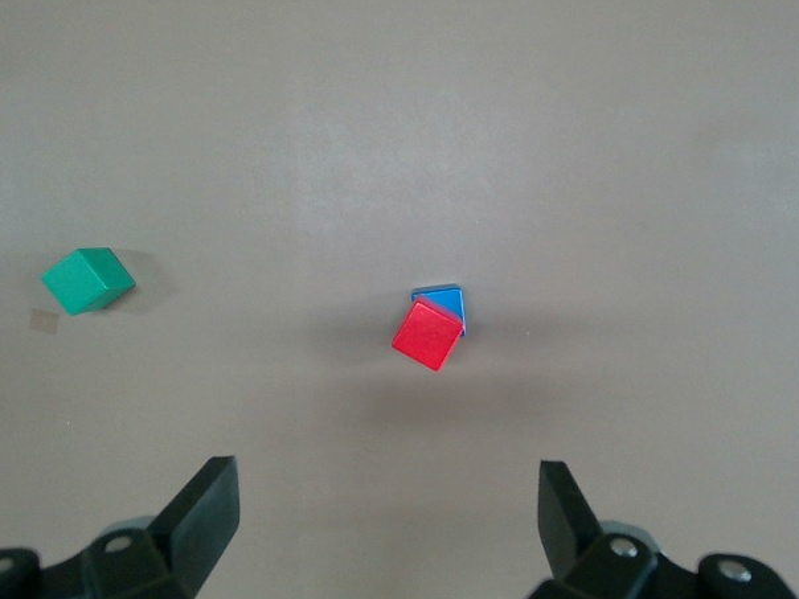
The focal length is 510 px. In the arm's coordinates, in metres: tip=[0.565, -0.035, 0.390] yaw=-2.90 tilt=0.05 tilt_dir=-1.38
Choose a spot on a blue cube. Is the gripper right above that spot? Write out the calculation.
Blue cube: at (445, 299)
Spot straight below the gripper: (411, 328)
Offset right in the picture ≈ 0.034 m
Offset up in the picture ≈ 0.020 m
Picture right, in the arm's axes = (cos(yaw), sin(yaw)) = (cos(-2.90), sin(-2.90)) = (-0.971, -0.239)
Picture up, in the arm's axes = (-sin(yaw), cos(yaw)) = (0.239, -0.971)
Move = offset right × picture right + offset up × picture up = 0.034 × (-0.971, -0.239) + 0.020 × (0.239, -0.971) = (-0.028, -0.028) m
Target = tip + move = (0.565, -0.035) + (-0.028, -0.028) = (0.537, -0.063) m
Length of the move = √((-0.028)² + (-0.028)²) = 0.040 m
Lined up (within 0.02 m)? 0.040 ≥ 0.02, so no
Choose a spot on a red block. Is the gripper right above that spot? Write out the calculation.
Red block: at (429, 336)
Spot straight below the gripper: (411, 328)
Offset right in the picture ≈ 0.017 m
Offset up in the picture ≈ -0.008 m
Picture right, in the arm's axes = (cos(yaw), sin(yaw)) = (cos(-2.90), sin(-2.90)) = (-0.971, -0.239)
Picture up, in the arm's axes = (-sin(yaw), cos(yaw)) = (0.239, -0.971)
Move = offset right × picture right + offset up × picture up = 0.017 × (-0.971, -0.239) + (-0.008) × (0.239, -0.971) = (-0.018, 0.004) m
Target = tip + move = (0.565, -0.035) + (-0.018, 0.004) = (0.547, -0.031) m
Length of the move = √((-0.018)² + 0.004²) = 0.018 m
Lined up (within 0.02 m)? 0.018 < 0.02, so yes
